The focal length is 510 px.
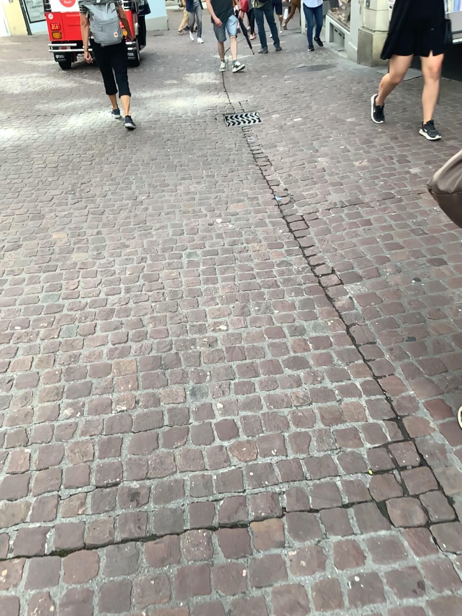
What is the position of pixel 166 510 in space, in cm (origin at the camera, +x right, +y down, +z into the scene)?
(-20, 66, 160)

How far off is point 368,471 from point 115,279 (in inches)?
67.6

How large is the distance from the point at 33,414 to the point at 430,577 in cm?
147

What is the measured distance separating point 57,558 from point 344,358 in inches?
51.5

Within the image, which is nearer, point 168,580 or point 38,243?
point 168,580

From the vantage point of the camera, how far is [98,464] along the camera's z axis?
1.76m

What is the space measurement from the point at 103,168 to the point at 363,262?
102 inches

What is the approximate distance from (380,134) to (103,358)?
3.48 m

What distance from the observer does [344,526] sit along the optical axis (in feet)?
5.00

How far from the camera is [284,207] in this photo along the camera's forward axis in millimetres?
3500

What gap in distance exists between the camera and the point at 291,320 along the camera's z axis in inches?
95.7

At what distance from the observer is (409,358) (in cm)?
212

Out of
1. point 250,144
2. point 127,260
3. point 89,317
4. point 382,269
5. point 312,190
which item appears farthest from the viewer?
point 250,144

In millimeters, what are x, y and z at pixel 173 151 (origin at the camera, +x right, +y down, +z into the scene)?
(-524, -1385, 4715)

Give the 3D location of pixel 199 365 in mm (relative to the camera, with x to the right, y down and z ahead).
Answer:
(-129, 276, 2184)

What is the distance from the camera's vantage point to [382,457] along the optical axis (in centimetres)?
173

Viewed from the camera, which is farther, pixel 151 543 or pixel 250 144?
pixel 250 144

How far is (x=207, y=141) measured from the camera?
4.92m

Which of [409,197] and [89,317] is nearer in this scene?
[89,317]

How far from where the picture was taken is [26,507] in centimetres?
163

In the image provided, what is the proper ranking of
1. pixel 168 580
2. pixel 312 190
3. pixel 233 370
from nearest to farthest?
pixel 168 580
pixel 233 370
pixel 312 190

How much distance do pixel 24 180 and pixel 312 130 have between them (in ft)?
8.82

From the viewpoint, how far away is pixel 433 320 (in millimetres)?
2287
